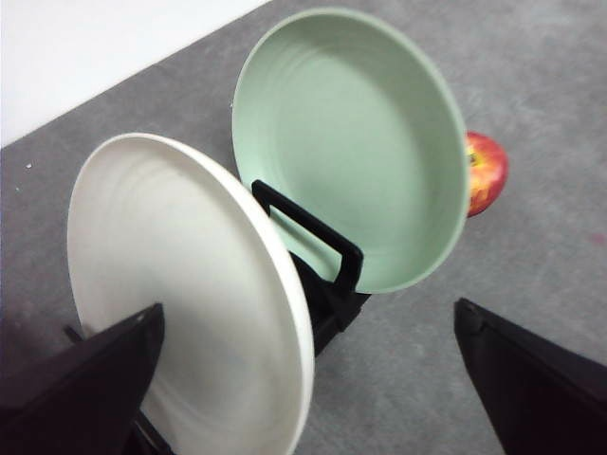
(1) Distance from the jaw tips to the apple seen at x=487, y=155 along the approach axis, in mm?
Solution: About 246mm along the axis.
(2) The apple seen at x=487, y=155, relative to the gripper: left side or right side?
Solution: Right, no doubt.
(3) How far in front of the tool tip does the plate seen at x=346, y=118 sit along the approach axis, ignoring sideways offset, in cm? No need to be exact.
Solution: The plate seen at x=346, y=118 is 20cm ahead.
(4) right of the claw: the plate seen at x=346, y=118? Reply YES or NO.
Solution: YES.
